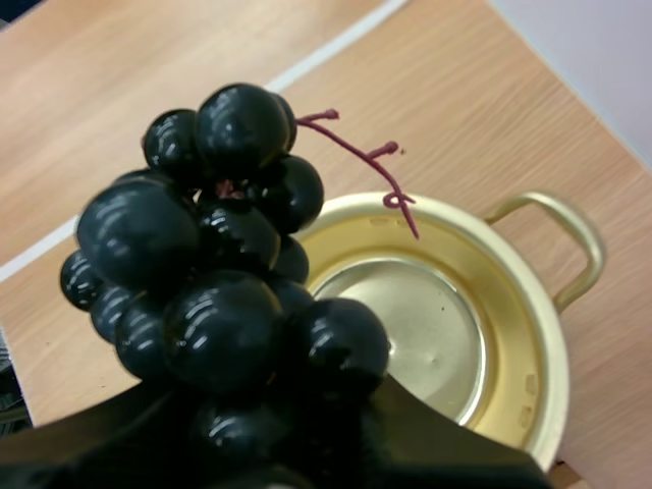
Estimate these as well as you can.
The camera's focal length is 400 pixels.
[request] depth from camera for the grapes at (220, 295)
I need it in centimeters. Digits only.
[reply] 7.5
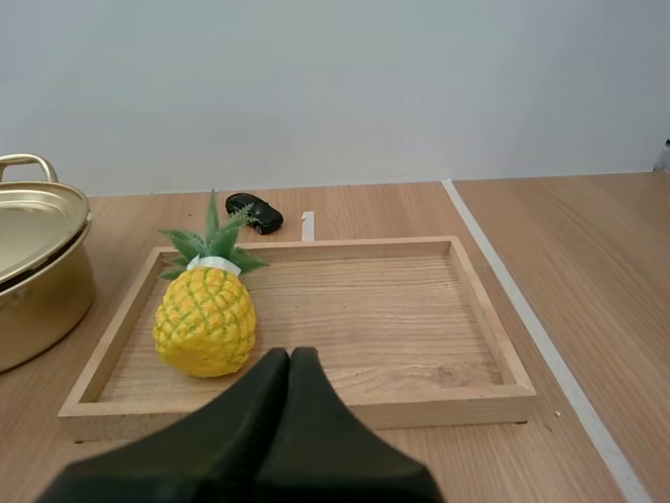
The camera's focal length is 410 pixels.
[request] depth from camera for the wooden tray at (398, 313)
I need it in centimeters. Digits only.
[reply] 29.6
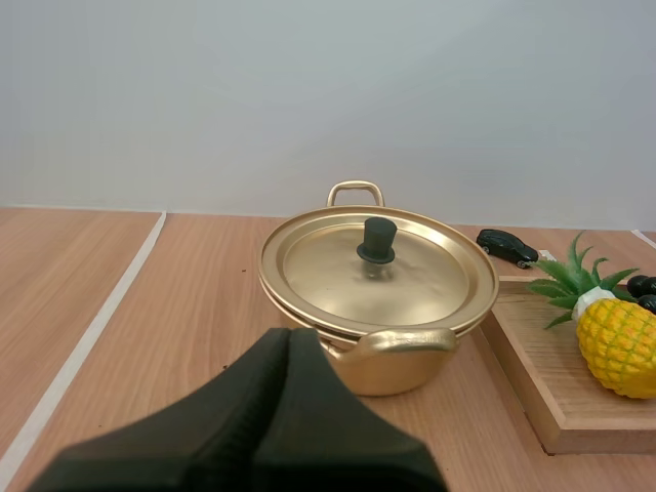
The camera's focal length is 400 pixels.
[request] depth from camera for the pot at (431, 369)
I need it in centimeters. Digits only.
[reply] 26.4
